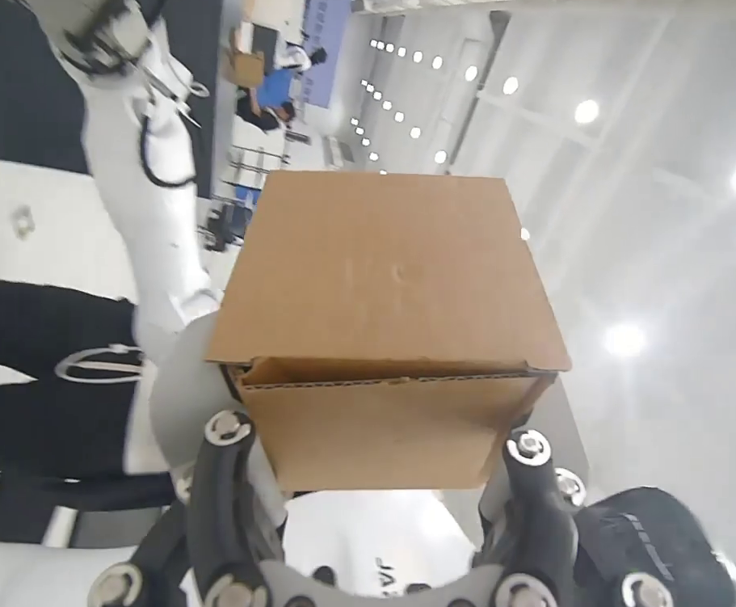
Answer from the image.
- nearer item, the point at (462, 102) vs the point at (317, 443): The point at (317, 443)
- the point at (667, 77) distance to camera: 5.23 metres
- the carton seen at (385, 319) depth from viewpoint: 0.09 metres
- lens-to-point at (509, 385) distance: 0.09 metres
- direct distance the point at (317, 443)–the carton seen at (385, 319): 0.04 metres
